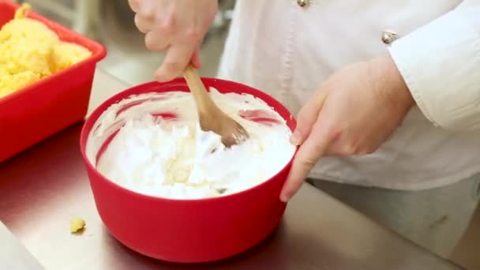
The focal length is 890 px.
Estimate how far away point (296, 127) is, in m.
0.99
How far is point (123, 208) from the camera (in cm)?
90.4
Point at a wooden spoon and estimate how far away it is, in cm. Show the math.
Location: (213, 112)
Opposite edges: (184, 71), (236, 144)
Size in the image = √((236 − 184)² + (144 − 71)²) = 90 px
Physical size ≈ 10.3 cm
Distance from the camera = focal length × physical size ÷ size in the image = 890 × 10.3 ÷ 90 = 101.9 cm
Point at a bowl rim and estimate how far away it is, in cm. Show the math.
Location: (171, 88)
Opposite edges: (80, 136), (294, 127)
Size in the image = √((294 − 80)² + (136 − 127)²) = 214 px
Physical size ≈ 25.2 cm
Distance from the camera = focal length × physical size ÷ size in the image = 890 × 25.2 ÷ 214 = 104.8 cm
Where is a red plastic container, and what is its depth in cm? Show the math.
Location: (188, 215)
Opposite edges: (93, 193), (283, 211)
Size in the image = √((283 − 93)² + (211 − 193)²) = 191 px
Physical size ≈ 19.5 cm
Distance from the camera = focal length × physical size ÷ size in the image = 890 × 19.5 ÷ 191 = 90.9 cm
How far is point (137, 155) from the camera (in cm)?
100.1
